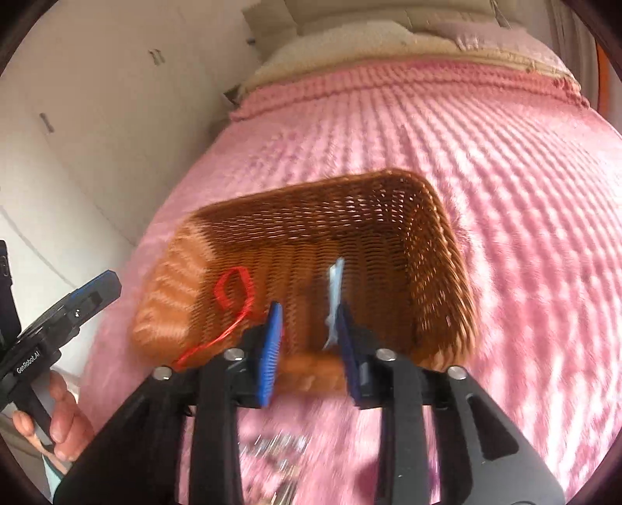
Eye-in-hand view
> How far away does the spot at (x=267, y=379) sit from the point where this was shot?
about 7.2 cm
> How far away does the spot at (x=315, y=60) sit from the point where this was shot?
about 73.9 cm
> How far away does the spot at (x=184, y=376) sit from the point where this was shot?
about 6.5 cm
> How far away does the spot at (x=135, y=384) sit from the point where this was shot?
about 21.4 cm
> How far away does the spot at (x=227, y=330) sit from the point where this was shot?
about 21.3 cm
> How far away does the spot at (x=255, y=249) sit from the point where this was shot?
about 28.0 cm
